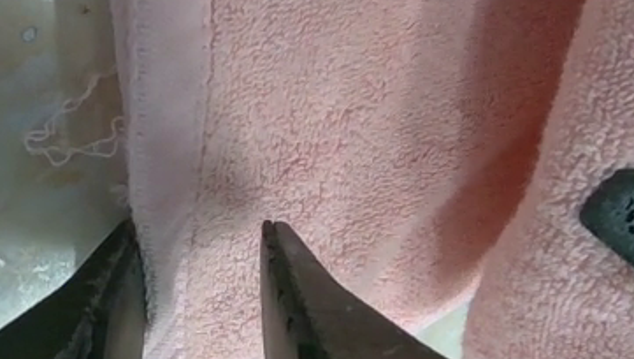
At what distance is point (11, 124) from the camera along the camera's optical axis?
0.381 feet

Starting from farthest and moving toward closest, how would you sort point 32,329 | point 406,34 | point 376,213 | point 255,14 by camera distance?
point 376,213 > point 406,34 > point 255,14 > point 32,329

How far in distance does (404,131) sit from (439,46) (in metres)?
0.019

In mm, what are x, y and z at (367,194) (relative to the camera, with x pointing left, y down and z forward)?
(-10, 3, 169)

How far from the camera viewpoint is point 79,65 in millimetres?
118

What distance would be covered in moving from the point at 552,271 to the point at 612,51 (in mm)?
41

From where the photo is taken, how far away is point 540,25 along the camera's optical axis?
0.171 m

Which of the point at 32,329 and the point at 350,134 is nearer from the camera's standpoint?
the point at 32,329

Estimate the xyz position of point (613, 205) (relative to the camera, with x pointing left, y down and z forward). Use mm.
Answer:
(-47, 4, 131)

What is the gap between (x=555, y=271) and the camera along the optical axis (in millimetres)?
145

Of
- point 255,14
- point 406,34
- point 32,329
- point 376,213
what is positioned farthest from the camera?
point 376,213

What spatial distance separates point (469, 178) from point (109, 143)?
0.090 metres

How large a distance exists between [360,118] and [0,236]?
7.3cm

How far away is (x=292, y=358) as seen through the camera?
0.104 metres

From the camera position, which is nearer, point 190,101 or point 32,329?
point 32,329

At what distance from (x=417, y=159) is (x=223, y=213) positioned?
0.157 feet

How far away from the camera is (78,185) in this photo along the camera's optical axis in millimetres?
132

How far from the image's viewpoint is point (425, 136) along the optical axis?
0.553 ft

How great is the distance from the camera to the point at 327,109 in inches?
5.80

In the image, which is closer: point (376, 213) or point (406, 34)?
point (406, 34)

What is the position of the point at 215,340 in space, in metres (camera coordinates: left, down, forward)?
(0.023, 0.035, 0.168)

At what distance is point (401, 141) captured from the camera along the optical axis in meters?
0.165

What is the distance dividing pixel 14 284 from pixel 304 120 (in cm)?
6.2
